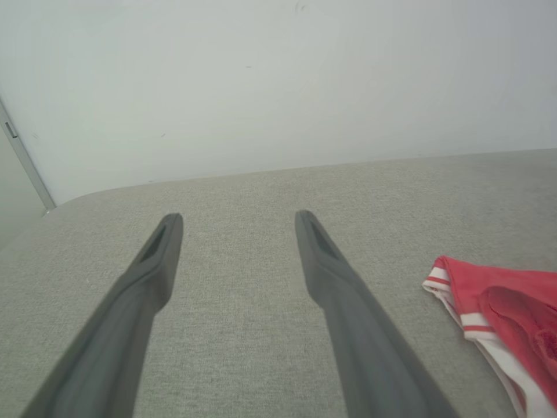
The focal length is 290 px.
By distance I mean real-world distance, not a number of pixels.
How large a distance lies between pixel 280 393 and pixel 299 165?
1.755ft

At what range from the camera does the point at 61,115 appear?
23.19 inches

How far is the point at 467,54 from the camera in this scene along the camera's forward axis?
0.562 meters

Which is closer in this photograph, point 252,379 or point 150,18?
point 252,379

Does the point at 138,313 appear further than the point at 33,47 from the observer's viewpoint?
No

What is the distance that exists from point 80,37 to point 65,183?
14.18 inches

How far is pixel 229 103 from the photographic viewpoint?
59.4 centimetres

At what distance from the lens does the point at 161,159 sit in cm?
65.6

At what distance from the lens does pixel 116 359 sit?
0.061 m

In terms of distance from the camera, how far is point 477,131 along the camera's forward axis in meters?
0.646

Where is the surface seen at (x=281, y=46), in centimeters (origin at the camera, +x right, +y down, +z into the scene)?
(0.7, -31.8, 54.0)

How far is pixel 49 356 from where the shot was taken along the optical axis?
8.35 inches

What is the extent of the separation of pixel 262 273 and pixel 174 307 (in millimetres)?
84

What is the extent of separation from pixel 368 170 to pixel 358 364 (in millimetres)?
416

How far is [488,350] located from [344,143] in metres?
0.515

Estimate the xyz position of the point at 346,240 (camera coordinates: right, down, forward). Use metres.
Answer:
(0.071, 0.032, 0.302)

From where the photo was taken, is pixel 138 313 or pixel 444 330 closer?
pixel 138 313

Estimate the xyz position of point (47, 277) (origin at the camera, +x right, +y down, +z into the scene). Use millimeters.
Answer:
(-255, 77, 291)

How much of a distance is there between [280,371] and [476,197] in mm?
311

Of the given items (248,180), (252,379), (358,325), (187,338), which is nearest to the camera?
(358,325)

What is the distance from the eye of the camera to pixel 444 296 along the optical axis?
0.767ft

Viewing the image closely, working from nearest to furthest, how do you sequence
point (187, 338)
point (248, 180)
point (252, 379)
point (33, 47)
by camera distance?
point (252, 379), point (187, 338), point (248, 180), point (33, 47)

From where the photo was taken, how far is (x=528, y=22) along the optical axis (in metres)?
0.535
